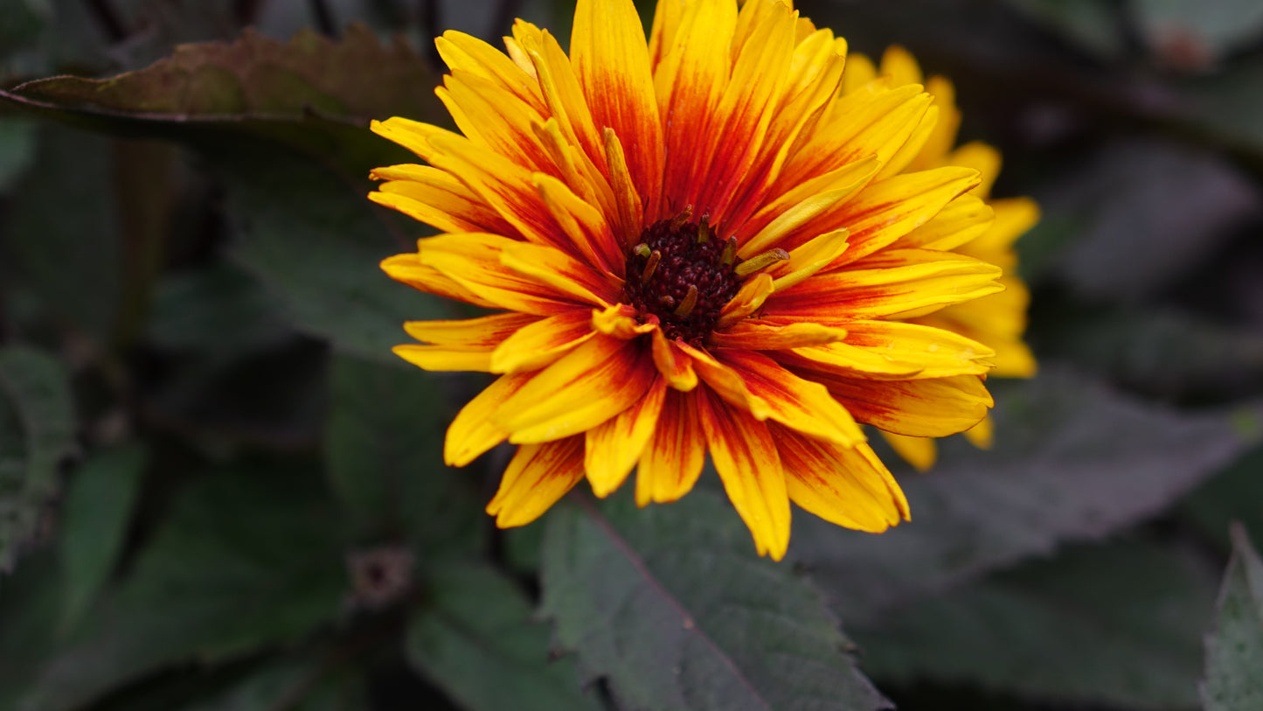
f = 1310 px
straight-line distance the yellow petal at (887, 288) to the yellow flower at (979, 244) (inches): 2.2
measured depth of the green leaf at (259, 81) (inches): 6.4
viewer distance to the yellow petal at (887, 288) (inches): 5.8
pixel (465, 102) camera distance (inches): 5.5
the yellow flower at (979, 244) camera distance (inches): 7.8
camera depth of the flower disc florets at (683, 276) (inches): 6.4
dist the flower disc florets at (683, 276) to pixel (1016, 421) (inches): 3.5
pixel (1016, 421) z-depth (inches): 8.8
